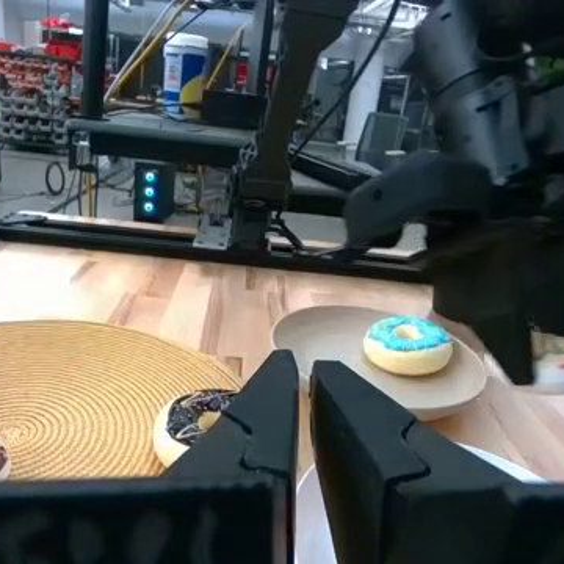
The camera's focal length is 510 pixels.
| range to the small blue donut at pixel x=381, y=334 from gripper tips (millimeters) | 420 |
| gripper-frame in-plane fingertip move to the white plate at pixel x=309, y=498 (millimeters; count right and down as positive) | 19, 182 |
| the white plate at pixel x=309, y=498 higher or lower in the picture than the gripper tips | lower |
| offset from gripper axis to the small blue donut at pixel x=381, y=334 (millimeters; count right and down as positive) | 108, 166 |
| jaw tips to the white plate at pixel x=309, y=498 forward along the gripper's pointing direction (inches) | 6 |
